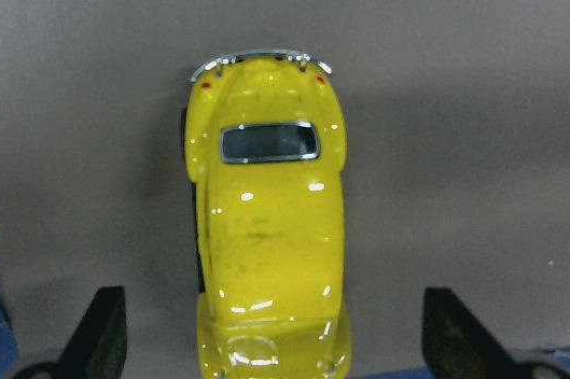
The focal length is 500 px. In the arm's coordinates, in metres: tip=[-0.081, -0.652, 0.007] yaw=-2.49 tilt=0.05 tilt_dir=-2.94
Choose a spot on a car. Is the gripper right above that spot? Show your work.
Car: pixel (263, 130)
Going straight down, the gripper lands at: (270, 301)
Error right in the image: about -0.003 m
Error up in the image: about 0.059 m
Image right, in the arm's axes = (cos(yaw), sin(yaw)) = (cos(-2.49), sin(-2.49)) = (-0.795, -0.606)
Image up, in the arm's axes = (-sin(yaw), cos(yaw)) = (0.606, -0.795)
Move = error right * image right + error up * image up = -0.003 * (-0.795, -0.606) + 0.059 * (0.606, -0.795) = (0.038, -0.045) m
Goal = tip + move = (-0.081, -0.652) + (0.038, -0.045) = (-0.043, -0.697) m
Distance to move = sqrt(0.038^2 + (-0.045)^2) = 0.059 m
Lined up (within 0.02 m)? 0.059 >= 0.02, so no
